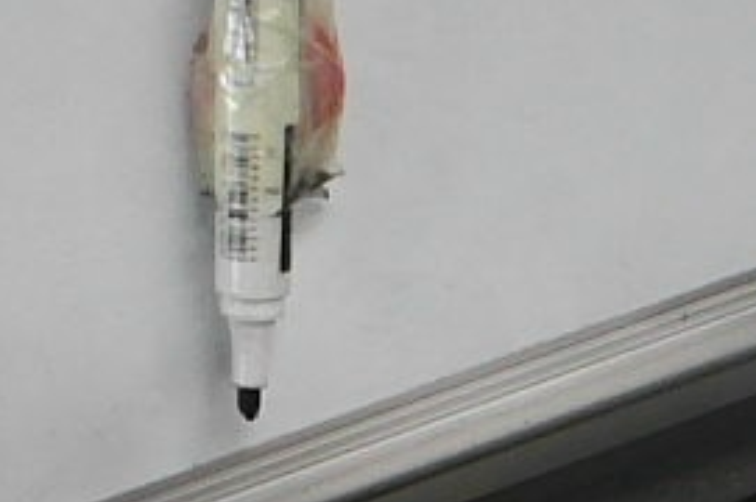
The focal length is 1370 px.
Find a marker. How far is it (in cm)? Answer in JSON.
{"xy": [258, 15], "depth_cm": 24.5}
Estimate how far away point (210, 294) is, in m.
0.28
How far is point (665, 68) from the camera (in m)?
0.29
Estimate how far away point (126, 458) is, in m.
0.28
